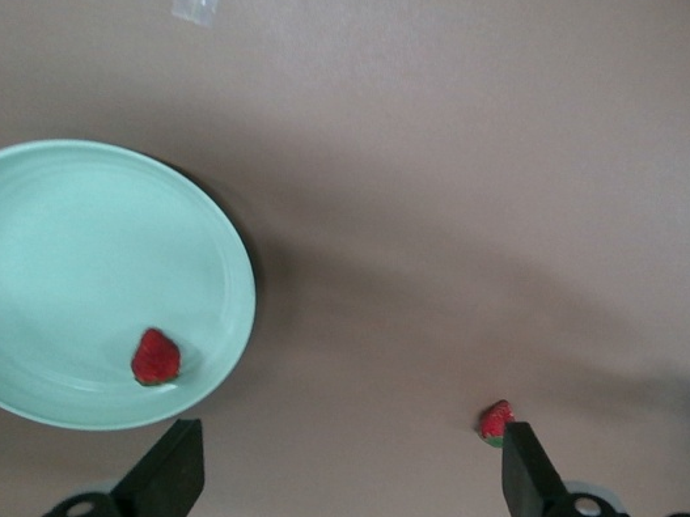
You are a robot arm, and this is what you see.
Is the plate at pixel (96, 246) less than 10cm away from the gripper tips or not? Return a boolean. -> false
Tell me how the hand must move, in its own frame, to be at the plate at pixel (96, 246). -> left by 17.9cm, up by 4.3cm and forward by 16.8cm
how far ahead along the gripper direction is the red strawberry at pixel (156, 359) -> 16.9cm
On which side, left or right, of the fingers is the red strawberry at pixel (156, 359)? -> left
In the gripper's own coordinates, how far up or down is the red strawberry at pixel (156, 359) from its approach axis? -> down by 3.2cm
